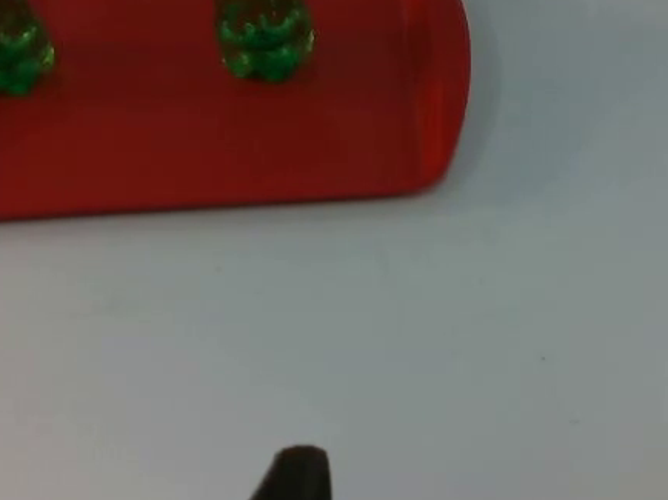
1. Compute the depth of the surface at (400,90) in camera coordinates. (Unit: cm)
58.7
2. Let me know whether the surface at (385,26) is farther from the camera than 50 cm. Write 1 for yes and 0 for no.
1
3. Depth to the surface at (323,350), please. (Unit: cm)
46.8
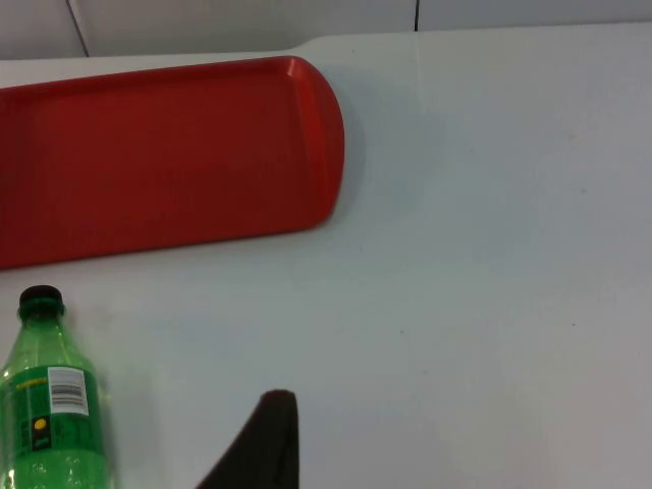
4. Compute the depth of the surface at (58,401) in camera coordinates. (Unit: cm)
37.5
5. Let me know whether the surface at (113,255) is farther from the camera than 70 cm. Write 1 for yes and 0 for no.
0
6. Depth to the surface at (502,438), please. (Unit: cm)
40.2
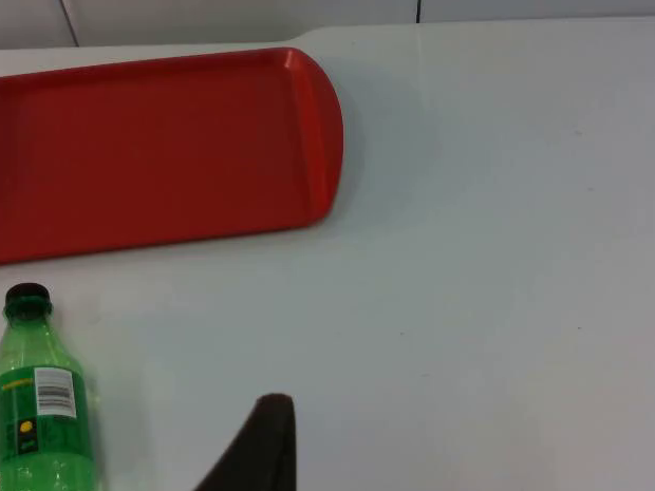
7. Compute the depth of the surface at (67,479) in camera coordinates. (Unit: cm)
35.1
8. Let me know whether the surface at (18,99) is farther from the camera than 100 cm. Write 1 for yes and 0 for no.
0
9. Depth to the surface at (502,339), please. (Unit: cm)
45.2
